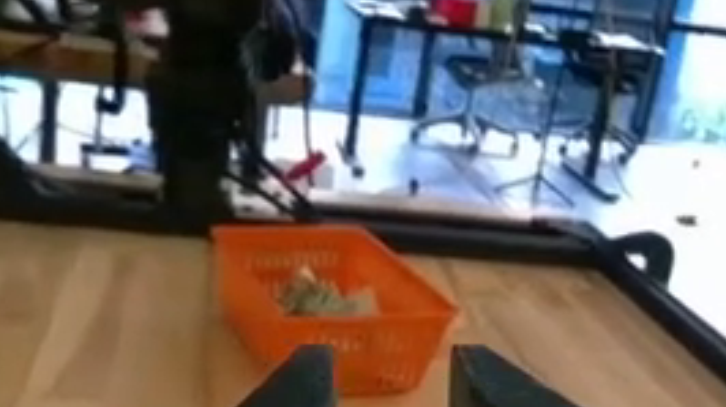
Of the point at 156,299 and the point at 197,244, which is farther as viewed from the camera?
the point at 197,244

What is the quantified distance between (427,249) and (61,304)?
32.9cm

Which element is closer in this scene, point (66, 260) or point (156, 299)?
point (156, 299)

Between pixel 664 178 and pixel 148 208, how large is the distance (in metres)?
3.90

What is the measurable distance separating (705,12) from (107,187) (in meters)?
4.14

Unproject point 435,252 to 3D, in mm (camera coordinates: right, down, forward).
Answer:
(62, 44, 786)

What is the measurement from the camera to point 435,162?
4.02m

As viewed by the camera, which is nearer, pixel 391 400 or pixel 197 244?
pixel 391 400

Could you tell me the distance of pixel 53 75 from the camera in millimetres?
1635

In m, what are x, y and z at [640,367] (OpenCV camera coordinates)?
(0.189, 0.112, 0.613)

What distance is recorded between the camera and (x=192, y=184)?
0.73 m

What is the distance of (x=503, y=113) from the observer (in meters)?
4.29

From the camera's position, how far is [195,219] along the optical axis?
2.423 ft

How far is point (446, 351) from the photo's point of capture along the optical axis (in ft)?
1.95

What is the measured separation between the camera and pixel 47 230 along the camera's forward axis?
2.316 feet

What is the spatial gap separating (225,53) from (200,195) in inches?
4.82

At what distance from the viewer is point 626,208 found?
382.6 centimetres
